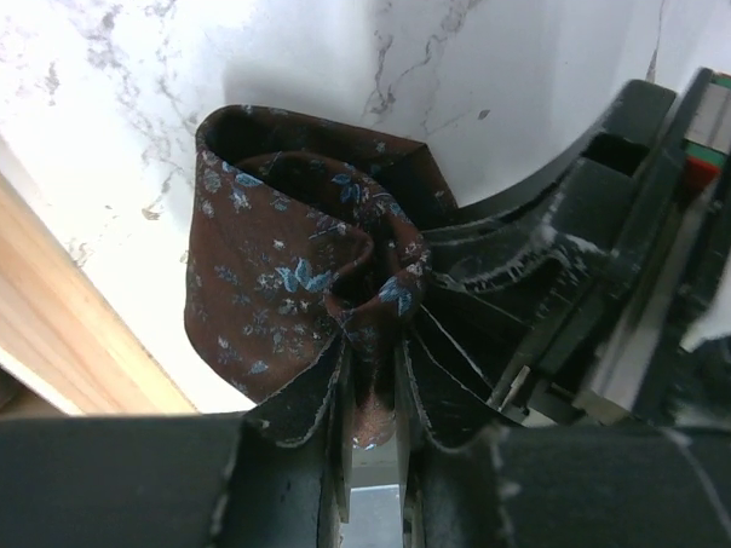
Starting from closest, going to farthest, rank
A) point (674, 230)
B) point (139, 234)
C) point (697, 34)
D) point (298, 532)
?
point (298, 532)
point (674, 230)
point (697, 34)
point (139, 234)

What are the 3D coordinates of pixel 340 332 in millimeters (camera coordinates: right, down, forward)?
(-7, 16, 130)

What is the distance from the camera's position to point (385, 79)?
0.478 ft

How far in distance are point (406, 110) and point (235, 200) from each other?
0.206 feet

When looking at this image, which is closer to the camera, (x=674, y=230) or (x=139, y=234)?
(x=674, y=230)

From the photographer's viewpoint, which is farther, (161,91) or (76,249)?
(76,249)

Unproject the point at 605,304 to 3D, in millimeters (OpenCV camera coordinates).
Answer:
(43, 5, 83)

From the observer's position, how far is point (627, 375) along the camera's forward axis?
2.90 inches

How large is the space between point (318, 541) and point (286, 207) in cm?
8.2

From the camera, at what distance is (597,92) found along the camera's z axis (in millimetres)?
150

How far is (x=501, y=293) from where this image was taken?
10.9 centimetres

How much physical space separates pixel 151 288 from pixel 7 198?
0.063 metres

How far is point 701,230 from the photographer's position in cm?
8.1

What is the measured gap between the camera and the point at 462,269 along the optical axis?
0.119 m

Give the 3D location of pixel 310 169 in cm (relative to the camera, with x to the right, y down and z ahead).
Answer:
(-1.7, -3.3, 15.0)

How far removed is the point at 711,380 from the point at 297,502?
85mm

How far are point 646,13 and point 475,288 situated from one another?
0.098 m

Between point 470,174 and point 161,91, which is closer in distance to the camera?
point 161,91

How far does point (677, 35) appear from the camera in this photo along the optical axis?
0.451ft

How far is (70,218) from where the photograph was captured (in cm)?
18.2

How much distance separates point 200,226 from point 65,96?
57 mm

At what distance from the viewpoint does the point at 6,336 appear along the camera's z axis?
161mm

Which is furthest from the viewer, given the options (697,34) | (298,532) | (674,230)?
(697,34)
